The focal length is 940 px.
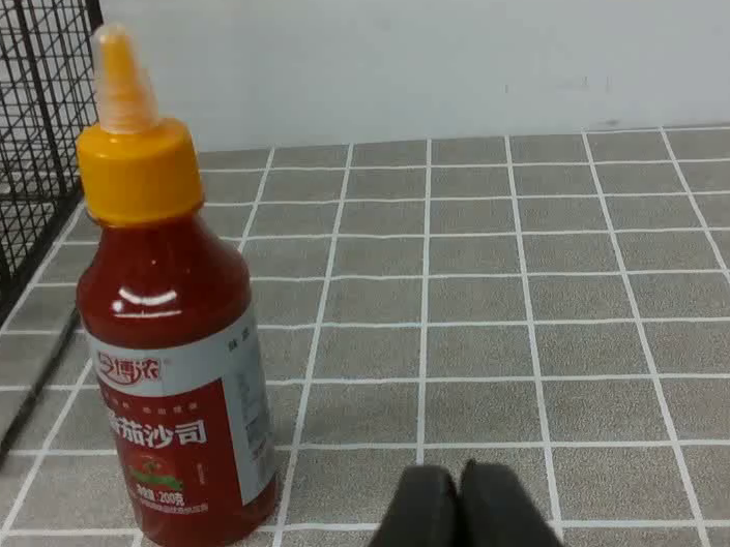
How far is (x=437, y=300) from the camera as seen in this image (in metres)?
0.437

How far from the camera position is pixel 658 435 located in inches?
13.76

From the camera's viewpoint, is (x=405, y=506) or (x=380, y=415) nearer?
(x=405, y=506)

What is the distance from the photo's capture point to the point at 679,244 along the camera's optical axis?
460 mm

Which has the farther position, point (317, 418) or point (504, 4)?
point (504, 4)

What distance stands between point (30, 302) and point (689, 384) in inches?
12.05

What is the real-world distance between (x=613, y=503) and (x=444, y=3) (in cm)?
32.4

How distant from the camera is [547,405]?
1.213 ft

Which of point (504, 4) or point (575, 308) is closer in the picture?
point (575, 308)

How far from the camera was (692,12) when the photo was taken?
1.775ft

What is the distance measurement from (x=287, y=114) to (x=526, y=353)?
255 millimetres

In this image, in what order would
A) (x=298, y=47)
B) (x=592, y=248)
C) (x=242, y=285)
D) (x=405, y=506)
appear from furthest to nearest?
(x=298, y=47)
(x=592, y=248)
(x=242, y=285)
(x=405, y=506)

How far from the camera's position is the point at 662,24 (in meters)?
0.545

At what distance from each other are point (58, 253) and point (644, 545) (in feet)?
1.093

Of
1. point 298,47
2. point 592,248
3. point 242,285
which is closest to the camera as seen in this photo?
point 242,285

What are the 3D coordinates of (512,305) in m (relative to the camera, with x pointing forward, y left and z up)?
(0.428, -0.068, -0.015)

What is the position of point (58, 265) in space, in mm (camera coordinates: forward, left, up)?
(492, 156, 4)

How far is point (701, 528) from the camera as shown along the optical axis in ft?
1.020

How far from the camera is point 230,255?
296mm

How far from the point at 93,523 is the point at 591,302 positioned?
230 millimetres

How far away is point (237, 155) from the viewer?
589mm

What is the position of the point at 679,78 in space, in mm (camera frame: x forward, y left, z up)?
(564, -191, 119)

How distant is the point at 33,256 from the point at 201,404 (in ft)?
0.535
